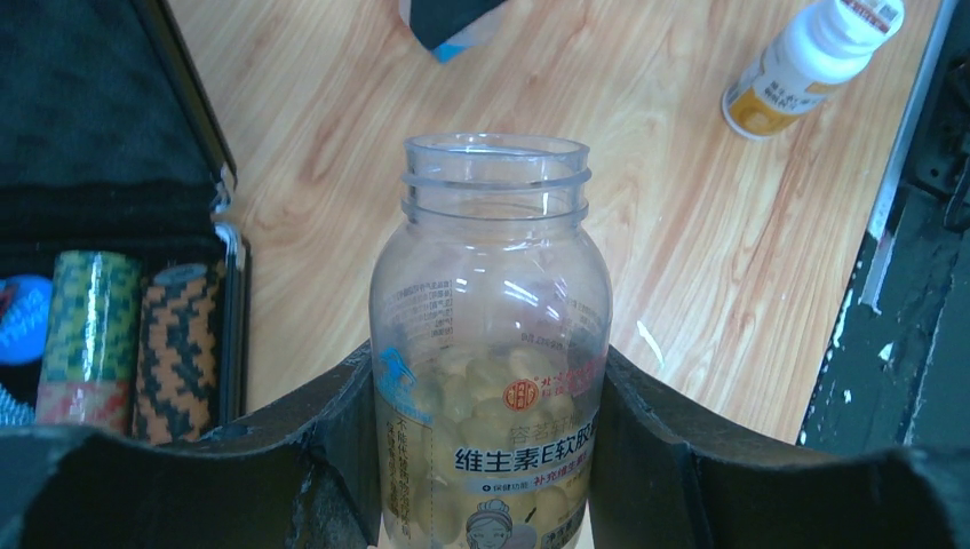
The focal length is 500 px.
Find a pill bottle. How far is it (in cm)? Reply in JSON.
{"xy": [493, 294], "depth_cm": 8.4}
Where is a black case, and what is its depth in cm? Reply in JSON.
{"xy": [119, 166], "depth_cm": 26.5}
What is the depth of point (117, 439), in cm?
3.7
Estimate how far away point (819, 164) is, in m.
0.359
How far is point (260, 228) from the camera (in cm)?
31.6
